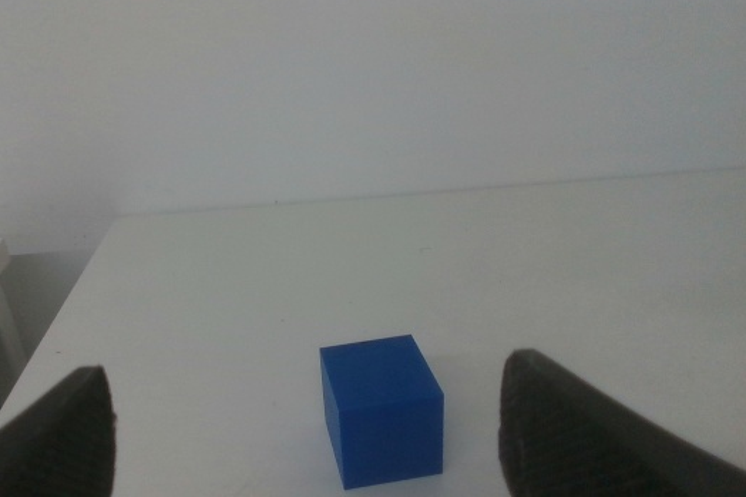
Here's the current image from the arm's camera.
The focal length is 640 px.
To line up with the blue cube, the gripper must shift right.
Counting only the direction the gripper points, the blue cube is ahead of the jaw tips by 146 mm.
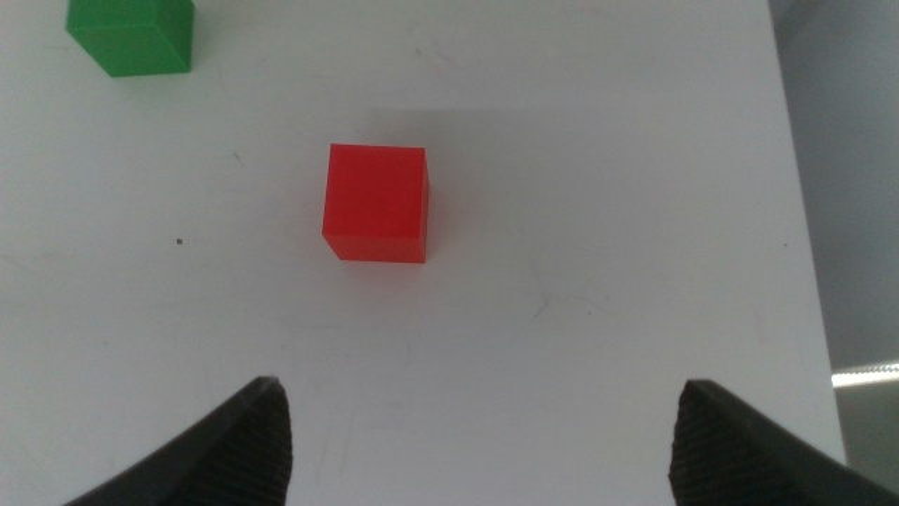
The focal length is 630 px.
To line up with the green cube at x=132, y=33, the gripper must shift left.
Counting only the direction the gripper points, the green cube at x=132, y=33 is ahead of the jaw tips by 288 mm.
